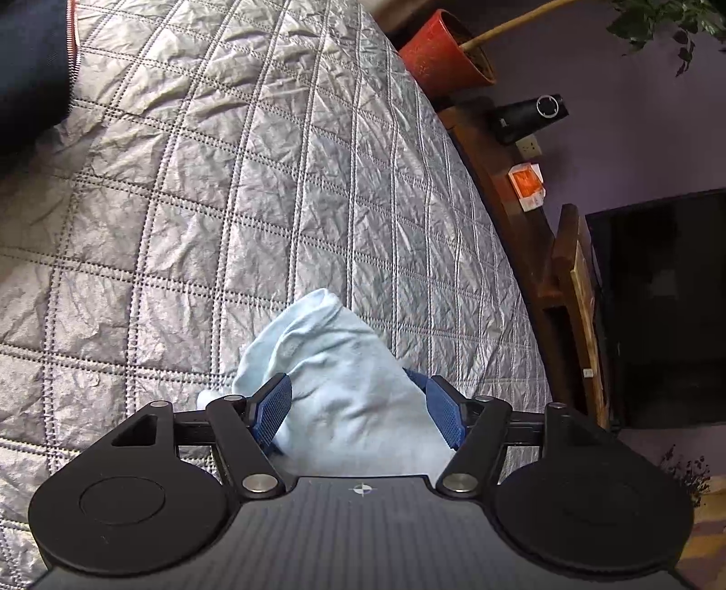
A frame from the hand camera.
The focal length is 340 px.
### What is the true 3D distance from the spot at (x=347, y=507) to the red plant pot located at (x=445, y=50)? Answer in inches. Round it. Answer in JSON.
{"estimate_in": 35}

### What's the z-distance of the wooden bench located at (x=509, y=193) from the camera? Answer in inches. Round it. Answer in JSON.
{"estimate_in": 34}

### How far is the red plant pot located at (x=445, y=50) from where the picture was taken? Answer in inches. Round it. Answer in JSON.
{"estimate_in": 25}

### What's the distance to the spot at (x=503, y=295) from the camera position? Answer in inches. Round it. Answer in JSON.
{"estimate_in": 17}

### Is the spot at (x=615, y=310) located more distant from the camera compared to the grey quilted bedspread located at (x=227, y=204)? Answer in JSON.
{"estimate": true}

